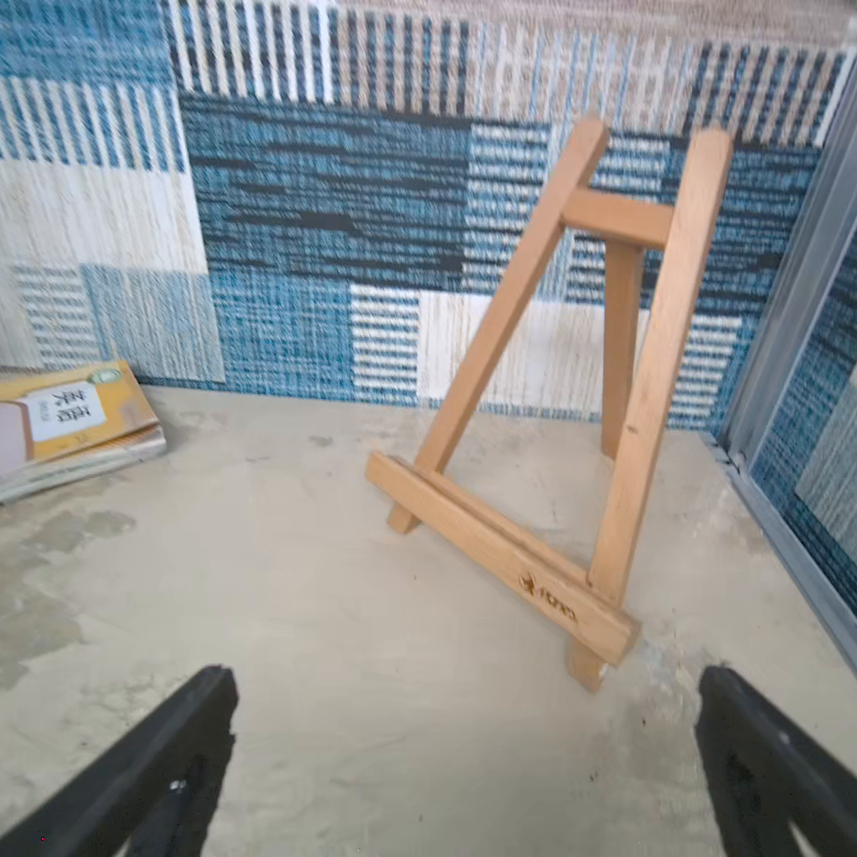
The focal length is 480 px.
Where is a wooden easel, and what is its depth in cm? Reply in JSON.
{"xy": [577, 596], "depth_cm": 24.5}
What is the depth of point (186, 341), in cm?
51.6
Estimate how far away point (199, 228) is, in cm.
46.5
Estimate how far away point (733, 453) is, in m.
0.52
